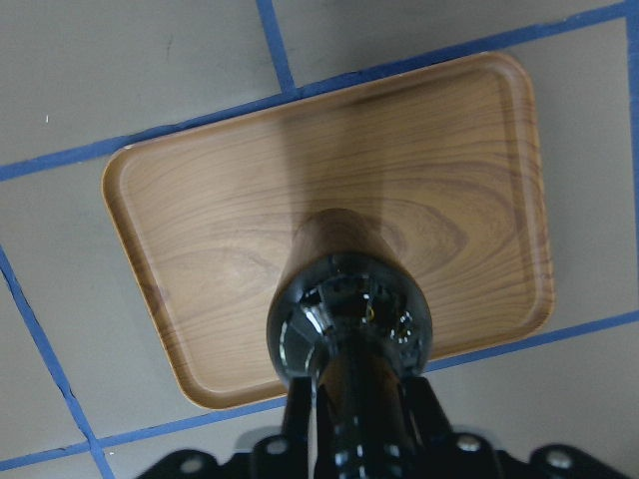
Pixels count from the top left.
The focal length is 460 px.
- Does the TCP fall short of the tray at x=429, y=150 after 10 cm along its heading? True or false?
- true
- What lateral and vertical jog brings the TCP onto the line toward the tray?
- right: 6.6 cm, up: 10.5 cm
